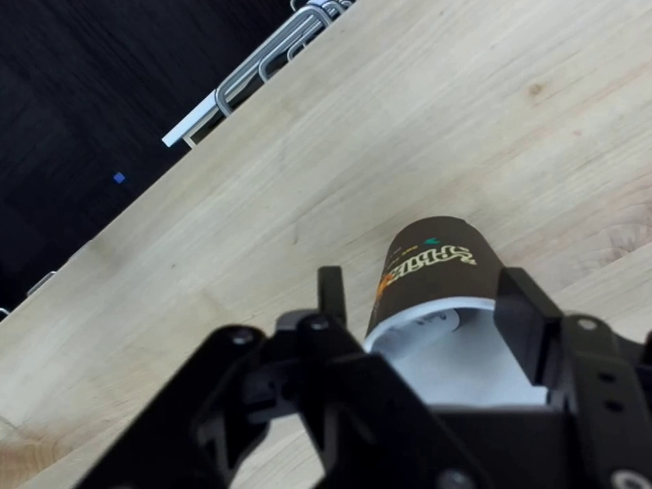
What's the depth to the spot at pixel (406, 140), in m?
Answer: I'd estimate 0.261 metres.
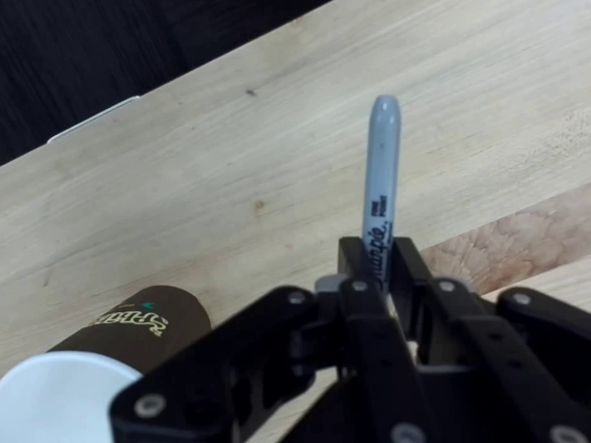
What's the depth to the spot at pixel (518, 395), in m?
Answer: I'd estimate 0.078 metres.
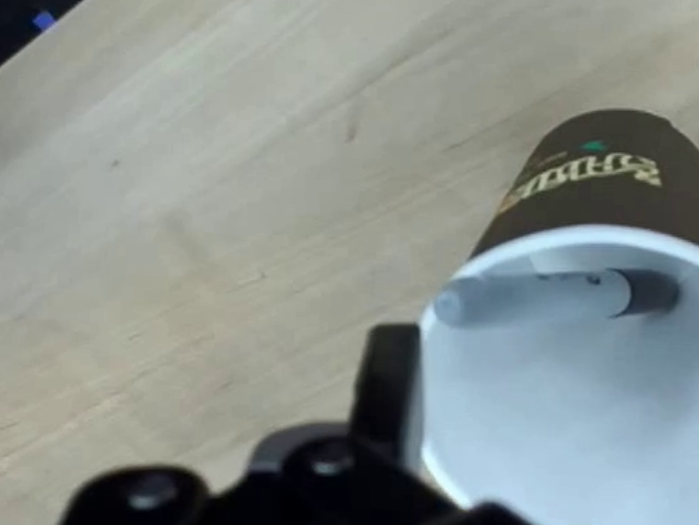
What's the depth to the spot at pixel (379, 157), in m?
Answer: I'd estimate 0.320 metres.
